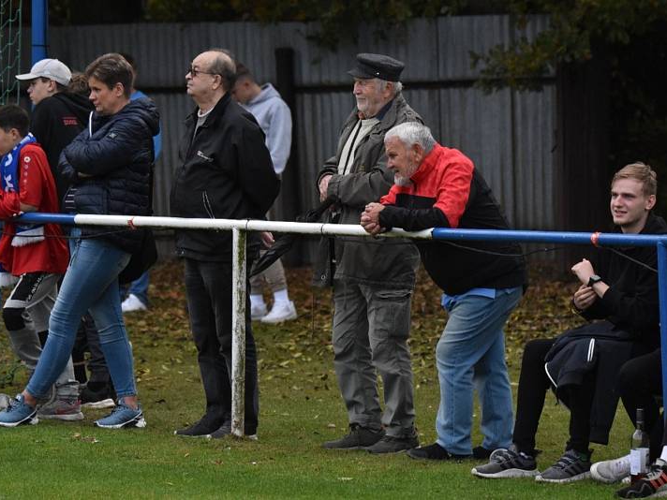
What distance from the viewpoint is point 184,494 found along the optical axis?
499 inches

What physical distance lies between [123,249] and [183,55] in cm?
1734

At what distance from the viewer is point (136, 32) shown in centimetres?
3324

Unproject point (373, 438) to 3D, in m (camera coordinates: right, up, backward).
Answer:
(0.20, -0.97, -15.27)

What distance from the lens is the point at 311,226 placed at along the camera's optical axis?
46.7 ft

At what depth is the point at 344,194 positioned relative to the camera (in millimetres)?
14860

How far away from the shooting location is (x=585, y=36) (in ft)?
86.4

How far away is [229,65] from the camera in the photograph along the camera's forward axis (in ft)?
51.8

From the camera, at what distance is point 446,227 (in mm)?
13627

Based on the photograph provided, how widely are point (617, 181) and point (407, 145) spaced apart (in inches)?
45.9

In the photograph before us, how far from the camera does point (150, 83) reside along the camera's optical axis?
3343cm

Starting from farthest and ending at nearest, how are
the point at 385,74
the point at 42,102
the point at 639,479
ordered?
the point at 42,102 > the point at 385,74 > the point at 639,479

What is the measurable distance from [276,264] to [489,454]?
10379 mm

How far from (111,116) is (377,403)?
2.12 meters

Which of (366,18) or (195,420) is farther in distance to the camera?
(366,18)

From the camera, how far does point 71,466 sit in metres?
13.9

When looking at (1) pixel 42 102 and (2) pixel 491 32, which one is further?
(2) pixel 491 32

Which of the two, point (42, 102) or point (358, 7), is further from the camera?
point (358, 7)

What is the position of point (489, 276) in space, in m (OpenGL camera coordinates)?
(0.73, -0.12, -13.93)

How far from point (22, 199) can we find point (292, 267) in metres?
16.5

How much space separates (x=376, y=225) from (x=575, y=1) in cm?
1275

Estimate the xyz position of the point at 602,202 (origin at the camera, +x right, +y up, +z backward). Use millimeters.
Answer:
(2662, 468, -29496)

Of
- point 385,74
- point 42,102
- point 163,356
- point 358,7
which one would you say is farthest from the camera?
point 358,7
